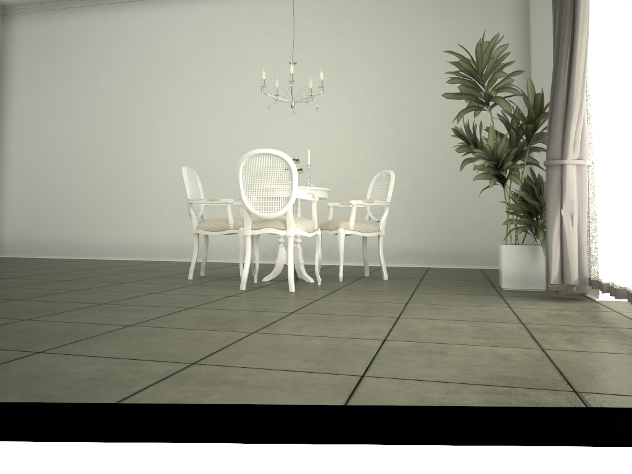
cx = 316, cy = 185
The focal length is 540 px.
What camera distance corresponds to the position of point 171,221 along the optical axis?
25.7ft

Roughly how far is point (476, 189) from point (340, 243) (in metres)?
2.70

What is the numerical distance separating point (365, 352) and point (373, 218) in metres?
3.39

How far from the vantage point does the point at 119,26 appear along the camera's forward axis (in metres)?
8.30

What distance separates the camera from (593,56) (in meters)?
3.45

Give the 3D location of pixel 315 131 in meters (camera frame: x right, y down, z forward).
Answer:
(0.00, -0.73, 7.42)

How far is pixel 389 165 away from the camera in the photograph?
7138 mm

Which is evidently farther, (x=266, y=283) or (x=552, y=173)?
(x=266, y=283)

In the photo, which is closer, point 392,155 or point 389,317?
point 389,317

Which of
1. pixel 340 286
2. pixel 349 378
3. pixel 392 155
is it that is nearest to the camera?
pixel 349 378

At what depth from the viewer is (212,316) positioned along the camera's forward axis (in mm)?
2874

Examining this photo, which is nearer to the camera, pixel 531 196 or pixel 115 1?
pixel 531 196

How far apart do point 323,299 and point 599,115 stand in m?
2.10

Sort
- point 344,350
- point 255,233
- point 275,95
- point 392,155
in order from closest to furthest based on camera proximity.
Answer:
point 344,350
point 255,233
point 275,95
point 392,155

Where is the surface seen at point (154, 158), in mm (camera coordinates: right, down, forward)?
(-2363, -389, 7976)

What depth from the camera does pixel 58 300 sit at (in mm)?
3431

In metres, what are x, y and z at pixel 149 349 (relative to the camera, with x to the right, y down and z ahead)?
(-0.63, 0.62, 2.07)

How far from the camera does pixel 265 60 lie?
25.2 feet

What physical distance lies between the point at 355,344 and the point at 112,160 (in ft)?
22.4

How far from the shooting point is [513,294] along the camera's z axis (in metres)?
4.02

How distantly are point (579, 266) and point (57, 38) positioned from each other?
8.14m

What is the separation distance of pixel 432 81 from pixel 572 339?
17.0 ft

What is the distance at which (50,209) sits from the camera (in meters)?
8.33
